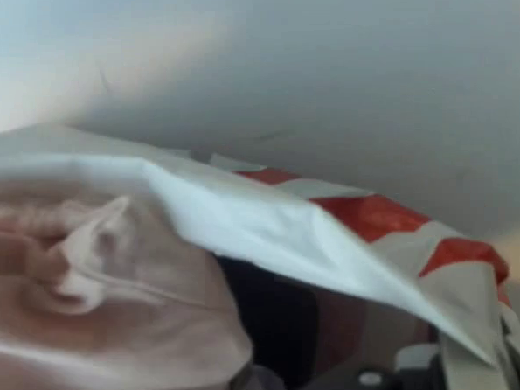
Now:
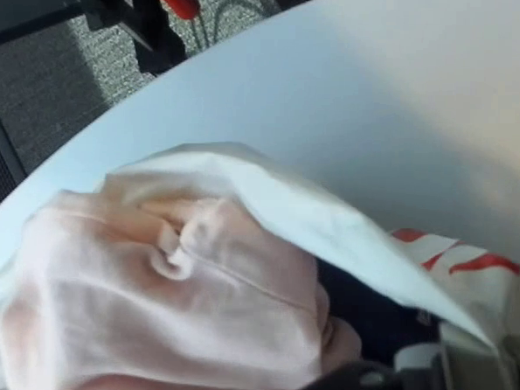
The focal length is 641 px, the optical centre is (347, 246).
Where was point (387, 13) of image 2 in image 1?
out of view
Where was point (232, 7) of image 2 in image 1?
out of view
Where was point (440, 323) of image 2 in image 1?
on the gripper
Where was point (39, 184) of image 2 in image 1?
out of view
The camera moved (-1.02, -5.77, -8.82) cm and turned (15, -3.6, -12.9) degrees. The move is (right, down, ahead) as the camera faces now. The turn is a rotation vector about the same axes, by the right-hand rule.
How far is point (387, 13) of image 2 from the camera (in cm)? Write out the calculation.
Same point in image 1: out of view, so can't triangulate
Depth ≈ 35.8 cm
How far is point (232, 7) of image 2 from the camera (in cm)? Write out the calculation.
Same point in image 1: out of view, so can't triangulate
Depth ≈ 113.6 cm
